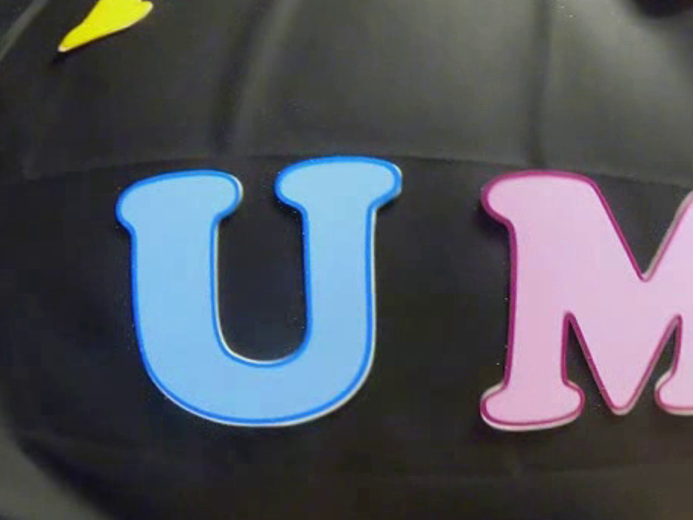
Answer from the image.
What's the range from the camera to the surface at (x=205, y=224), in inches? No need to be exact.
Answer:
21 inches.
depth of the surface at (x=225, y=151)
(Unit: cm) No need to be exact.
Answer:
55 centimeters.
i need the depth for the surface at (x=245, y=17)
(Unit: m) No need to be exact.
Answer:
0.59 meters.
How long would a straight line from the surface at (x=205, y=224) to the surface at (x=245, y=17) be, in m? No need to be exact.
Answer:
0.33 meters.
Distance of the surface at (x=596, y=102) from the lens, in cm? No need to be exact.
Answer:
50 centimeters.
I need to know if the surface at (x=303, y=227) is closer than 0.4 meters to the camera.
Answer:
No.
